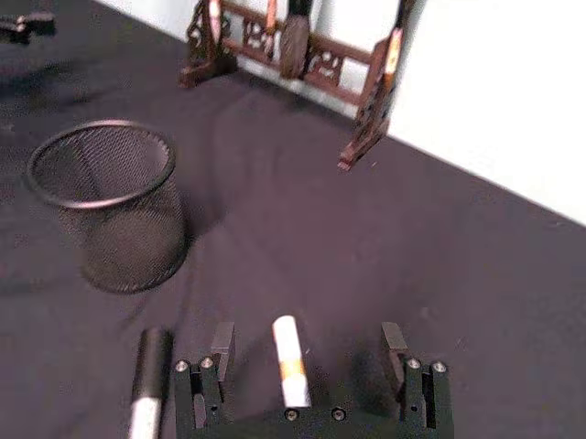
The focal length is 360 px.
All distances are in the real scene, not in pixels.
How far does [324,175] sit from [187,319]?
8.17 inches

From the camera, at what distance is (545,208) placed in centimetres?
38.4

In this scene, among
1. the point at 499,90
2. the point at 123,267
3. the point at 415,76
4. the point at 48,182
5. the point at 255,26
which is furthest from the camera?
the point at 255,26

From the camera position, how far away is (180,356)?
24.2cm

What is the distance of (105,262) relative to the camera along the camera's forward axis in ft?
0.813

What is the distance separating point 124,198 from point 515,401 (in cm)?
28.4

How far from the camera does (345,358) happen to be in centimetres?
25.2

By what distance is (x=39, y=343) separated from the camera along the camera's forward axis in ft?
0.782

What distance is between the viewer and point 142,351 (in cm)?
22.8

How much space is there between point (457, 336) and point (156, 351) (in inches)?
8.51

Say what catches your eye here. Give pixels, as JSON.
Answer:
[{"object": "water-based marker", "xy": [290, 358]}]

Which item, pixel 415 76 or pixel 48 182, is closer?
pixel 48 182

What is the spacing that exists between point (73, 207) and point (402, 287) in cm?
24.3

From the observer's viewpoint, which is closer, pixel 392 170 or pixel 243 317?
pixel 243 317

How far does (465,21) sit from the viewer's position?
341 mm

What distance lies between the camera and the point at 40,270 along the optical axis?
276mm

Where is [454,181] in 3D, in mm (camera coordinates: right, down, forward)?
(184, -43, 403)

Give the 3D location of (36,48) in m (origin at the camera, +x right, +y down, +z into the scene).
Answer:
(-0.374, -0.252, 0.525)
